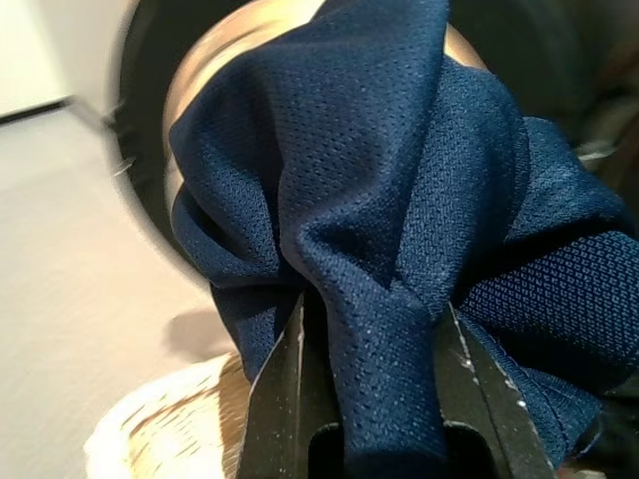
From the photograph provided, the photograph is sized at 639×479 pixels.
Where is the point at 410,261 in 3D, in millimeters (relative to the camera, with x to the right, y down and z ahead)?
(18, 4, 86)

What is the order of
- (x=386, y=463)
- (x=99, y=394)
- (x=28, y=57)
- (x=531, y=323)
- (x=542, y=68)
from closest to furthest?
(x=386, y=463) < (x=531, y=323) < (x=542, y=68) < (x=99, y=394) < (x=28, y=57)

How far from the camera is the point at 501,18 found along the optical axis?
0.318 meters

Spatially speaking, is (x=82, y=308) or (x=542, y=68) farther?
(x=82, y=308)

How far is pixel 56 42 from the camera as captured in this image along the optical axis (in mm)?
1260

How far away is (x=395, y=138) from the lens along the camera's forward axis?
0.262 ft

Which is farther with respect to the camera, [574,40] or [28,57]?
[28,57]

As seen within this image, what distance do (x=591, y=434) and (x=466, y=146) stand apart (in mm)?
324

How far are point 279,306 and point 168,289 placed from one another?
80.7 cm

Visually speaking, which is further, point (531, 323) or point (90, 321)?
point (90, 321)

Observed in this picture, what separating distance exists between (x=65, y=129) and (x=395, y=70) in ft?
5.114

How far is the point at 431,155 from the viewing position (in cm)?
8.8

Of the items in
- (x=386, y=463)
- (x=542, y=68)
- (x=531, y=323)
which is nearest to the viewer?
(x=386, y=463)

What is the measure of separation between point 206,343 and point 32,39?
1.192 metres

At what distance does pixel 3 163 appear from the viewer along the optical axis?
1213mm

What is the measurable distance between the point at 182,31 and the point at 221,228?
312 millimetres

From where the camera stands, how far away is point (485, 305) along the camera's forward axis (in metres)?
0.105

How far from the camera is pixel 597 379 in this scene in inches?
3.95

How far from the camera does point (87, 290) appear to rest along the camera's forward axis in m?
0.850

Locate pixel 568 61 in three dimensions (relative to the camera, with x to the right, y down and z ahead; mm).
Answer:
(189, -135, 338)

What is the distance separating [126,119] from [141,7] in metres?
0.102

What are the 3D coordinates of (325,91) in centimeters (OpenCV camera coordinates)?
(0.1, -2.8, 8.3)

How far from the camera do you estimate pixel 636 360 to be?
0.094m
